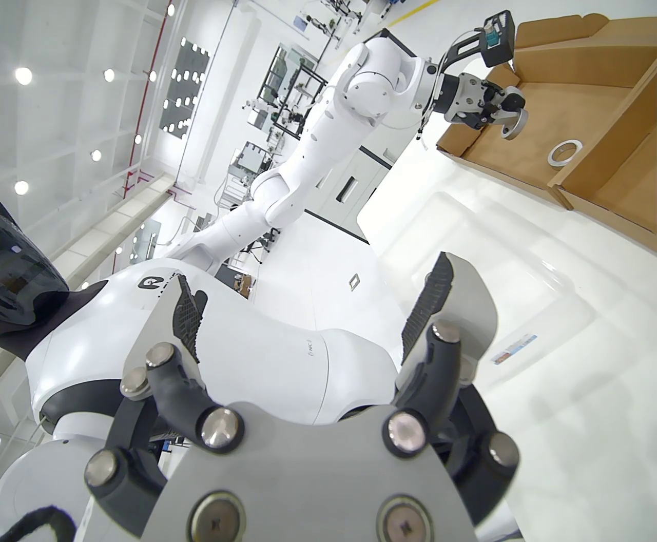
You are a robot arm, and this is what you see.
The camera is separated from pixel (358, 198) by 107 cm.
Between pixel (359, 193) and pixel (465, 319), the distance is 105 cm.
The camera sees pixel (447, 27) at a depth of 215 cm.
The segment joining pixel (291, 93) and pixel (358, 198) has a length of 397 cm.
